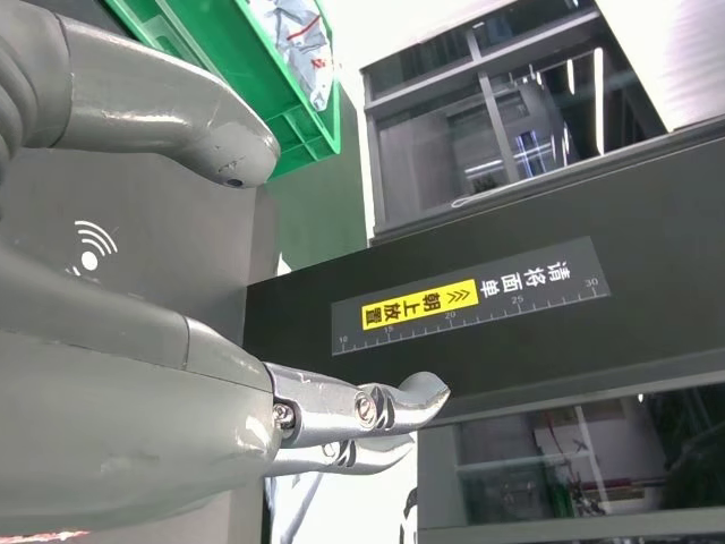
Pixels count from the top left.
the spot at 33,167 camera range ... 25 cm
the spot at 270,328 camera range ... 38 cm
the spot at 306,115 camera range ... 47 cm
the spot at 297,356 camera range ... 36 cm
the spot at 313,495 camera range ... 37 cm
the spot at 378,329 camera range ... 34 cm
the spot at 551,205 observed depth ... 33 cm
